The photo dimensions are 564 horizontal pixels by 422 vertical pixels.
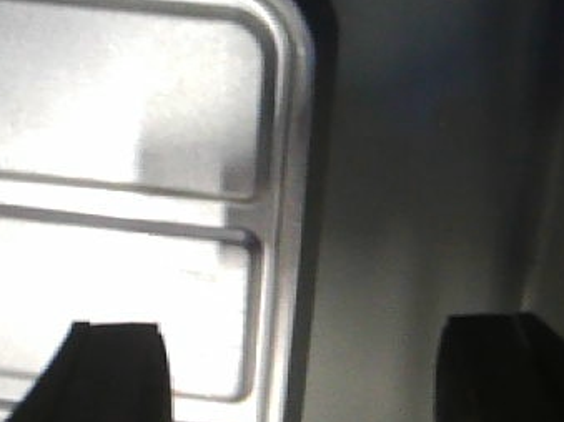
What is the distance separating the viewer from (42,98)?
163mm

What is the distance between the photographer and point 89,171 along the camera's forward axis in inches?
6.50

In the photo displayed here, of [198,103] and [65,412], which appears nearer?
[65,412]

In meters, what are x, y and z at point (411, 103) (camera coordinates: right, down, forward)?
(0.026, -0.021, 0.161)

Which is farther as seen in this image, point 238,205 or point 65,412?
point 238,205

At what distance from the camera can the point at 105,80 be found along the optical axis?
0.528ft

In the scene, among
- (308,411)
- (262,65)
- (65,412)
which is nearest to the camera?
(65,412)

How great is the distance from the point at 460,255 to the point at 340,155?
32 mm

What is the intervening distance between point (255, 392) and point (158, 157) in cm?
5.3

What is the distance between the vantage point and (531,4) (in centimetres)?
15.2

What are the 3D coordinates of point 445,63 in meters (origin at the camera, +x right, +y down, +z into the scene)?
(0.031, -0.028, 0.157)

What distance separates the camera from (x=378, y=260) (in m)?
0.171

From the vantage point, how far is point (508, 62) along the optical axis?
0.512 ft

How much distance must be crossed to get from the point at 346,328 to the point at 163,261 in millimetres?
41

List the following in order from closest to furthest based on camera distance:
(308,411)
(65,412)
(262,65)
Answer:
1. (65,412)
2. (262,65)
3. (308,411)

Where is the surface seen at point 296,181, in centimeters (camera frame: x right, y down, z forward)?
(0.3, -0.6, 16.1)

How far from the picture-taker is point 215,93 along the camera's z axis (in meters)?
0.158

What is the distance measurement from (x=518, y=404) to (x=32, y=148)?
4.37 inches

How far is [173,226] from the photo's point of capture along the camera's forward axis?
0.532 feet

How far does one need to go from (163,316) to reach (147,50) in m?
0.055

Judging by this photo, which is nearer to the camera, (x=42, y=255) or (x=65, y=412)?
(x=65, y=412)

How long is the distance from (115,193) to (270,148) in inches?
1.29

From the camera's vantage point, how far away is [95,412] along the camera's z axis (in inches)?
3.61
